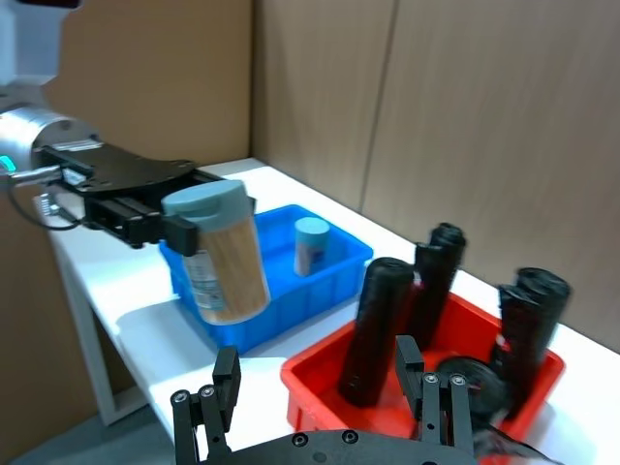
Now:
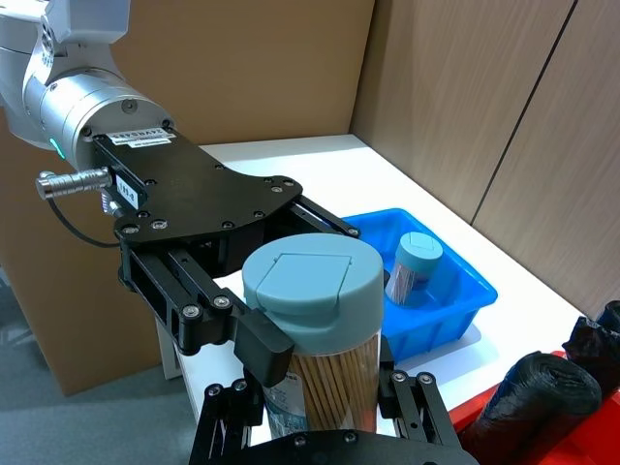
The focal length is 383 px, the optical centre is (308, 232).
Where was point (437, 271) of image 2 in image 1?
[328, 244]
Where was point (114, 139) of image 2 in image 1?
[58, 147]
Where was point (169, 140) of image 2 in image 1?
[98, 146]
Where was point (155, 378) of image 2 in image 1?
[94, 428]
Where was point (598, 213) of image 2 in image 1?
[439, 183]
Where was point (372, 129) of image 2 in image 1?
[268, 149]
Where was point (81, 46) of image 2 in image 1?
[19, 87]
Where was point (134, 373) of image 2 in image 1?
[69, 428]
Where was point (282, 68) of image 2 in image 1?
[179, 105]
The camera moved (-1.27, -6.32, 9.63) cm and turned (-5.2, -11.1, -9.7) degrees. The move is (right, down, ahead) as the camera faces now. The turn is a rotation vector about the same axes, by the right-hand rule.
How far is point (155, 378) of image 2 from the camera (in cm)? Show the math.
Match in image 1: (94, 428)
Lens distortion: small
Without the rotation = (94, 428) rotated by (5.2, 11.1, 9.7) degrees = (165, 344)
Parallax in y = 344 - 378 = -34 px
Pixels from centre = 344 - 232 = 112 px
Depth = (focal length * move down - pixels from centre * move ahead) / parallax = (383 * (-6.32) - 112 * 9.63) / (-34) = (-2420.56 - 1078.56) / (-34) = -3499.12 / (-34) = 102.9 cm
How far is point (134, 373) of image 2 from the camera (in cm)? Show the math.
Match in image 1: (69, 428)
Lens distortion: small
Without the rotation = (69, 428) rotated by (5.2, 11.1, 9.7) degrees = (146, 339)
Parallax in y = 339 - 373 = -34 px
Pixels from centre = 339 - 232 = 107 px
Depth = (focal length * move down - pixels from centre * move ahead) / parallax = (383 * (-6.32) - 107 * 9.63) / (-34) = (-2420.56 - 1030.41) / (-34) = -3450.97 / (-34) = 101.5 cm
